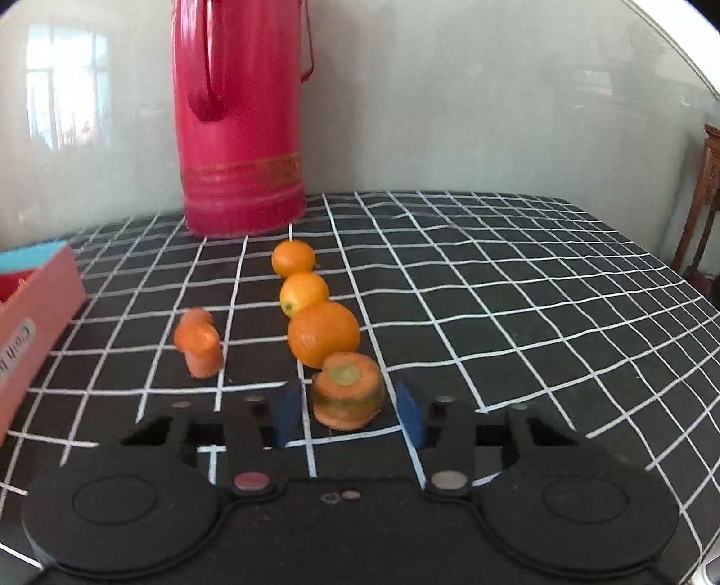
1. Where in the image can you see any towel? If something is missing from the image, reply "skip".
skip
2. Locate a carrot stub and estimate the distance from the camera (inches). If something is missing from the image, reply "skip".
<348, 389>, 5.4 inches
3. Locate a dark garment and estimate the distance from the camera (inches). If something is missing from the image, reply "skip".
skip
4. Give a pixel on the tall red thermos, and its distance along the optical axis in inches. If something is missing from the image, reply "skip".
<239, 117>, 10.3 inches
